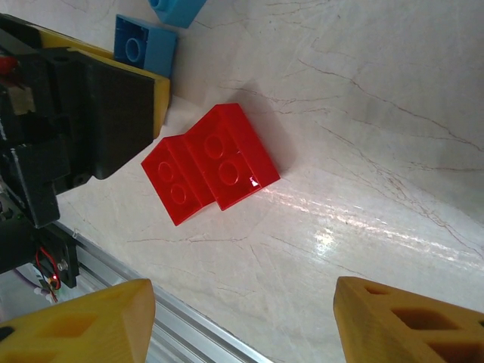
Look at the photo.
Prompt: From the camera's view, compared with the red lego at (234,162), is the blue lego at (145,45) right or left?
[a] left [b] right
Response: [a]

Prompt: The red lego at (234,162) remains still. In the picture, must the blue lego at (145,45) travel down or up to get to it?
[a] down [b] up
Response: [a]

